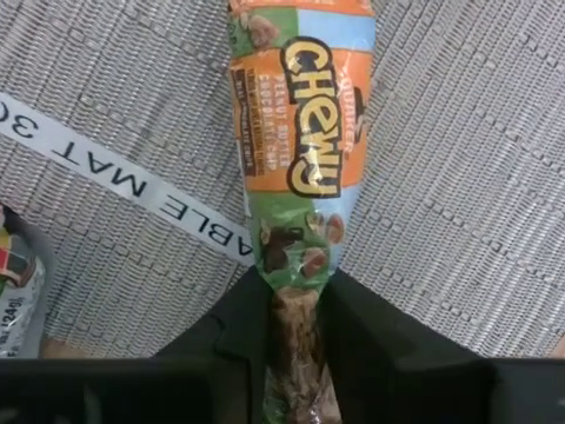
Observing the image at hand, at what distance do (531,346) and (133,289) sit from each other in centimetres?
12.9

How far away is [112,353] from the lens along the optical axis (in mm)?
99

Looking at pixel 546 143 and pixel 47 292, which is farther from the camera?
pixel 546 143

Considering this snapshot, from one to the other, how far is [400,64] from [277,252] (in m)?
0.06

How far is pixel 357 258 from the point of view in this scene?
0.369 feet

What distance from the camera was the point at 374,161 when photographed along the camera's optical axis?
109 millimetres

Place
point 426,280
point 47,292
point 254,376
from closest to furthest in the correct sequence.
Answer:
point 254,376, point 47,292, point 426,280

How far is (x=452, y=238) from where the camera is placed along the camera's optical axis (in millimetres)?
119

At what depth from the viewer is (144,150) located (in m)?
0.09

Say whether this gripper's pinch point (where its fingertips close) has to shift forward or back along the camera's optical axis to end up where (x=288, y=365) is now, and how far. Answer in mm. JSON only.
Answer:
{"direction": "back", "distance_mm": 21}

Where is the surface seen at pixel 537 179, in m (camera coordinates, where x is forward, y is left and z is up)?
(0.124, -0.079, 0.010)

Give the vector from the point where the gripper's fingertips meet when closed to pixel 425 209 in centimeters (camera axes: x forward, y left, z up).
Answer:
(0.6, -3.9, 2.0)

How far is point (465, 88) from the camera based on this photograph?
113 mm

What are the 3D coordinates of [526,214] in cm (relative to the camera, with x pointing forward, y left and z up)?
(12.5, -7.6, -0.1)

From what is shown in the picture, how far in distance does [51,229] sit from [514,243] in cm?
13.5

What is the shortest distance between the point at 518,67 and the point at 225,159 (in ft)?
0.30

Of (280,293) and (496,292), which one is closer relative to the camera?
(280,293)

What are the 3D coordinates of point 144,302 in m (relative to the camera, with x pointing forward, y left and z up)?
(0.099, 0.037, -0.024)

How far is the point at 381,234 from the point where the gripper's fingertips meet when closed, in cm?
2.9

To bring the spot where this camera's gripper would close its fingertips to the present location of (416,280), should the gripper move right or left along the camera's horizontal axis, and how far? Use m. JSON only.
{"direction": "right", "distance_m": 0.037}

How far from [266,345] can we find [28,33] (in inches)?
3.54

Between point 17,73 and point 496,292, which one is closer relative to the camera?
point 17,73

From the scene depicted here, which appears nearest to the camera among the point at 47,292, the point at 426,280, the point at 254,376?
the point at 254,376

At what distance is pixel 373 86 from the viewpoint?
0.11m

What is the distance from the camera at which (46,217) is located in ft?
0.30

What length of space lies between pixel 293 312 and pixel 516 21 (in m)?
0.10

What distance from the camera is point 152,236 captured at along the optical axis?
9.7cm
